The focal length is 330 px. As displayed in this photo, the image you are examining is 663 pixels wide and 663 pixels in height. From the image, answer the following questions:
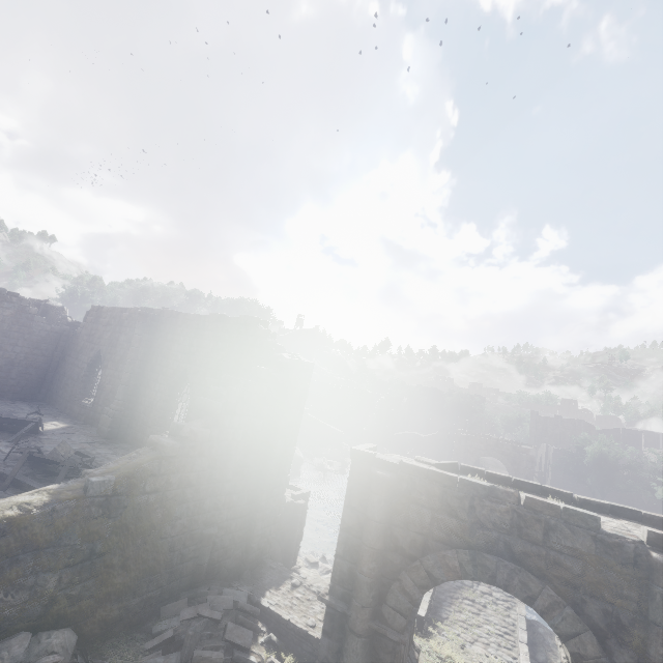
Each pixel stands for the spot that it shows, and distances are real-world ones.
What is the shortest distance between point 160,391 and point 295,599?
10.8 meters

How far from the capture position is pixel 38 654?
6105mm

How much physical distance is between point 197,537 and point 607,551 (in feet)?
33.1

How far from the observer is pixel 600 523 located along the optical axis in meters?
6.81

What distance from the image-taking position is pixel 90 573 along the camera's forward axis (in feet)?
24.0

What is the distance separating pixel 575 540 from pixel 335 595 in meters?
5.82

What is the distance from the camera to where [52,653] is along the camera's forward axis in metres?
6.09

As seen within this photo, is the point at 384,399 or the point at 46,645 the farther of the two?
the point at 384,399

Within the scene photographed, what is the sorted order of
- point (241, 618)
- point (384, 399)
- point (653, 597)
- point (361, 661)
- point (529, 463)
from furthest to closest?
point (384, 399), point (529, 463), point (241, 618), point (361, 661), point (653, 597)

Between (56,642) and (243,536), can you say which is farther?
(243,536)

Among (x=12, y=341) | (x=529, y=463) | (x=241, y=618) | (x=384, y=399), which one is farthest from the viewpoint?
(x=384, y=399)

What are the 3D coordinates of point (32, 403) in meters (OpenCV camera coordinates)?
(-18.61, 4.48, 20.64)

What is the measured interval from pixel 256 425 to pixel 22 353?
1978 centimetres

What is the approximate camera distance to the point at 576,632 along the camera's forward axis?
21.3ft

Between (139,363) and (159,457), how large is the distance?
33.6 ft

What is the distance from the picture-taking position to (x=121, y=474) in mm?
7824

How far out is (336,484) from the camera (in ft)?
111

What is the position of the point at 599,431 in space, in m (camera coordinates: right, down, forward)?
(61.34, 22.90, 75.94)

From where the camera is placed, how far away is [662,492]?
29.7m

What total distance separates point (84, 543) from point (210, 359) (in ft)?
27.6

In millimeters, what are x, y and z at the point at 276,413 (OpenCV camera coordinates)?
(-2023, 3006, 12102)

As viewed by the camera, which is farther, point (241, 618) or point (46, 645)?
point (241, 618)

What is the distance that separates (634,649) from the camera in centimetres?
618
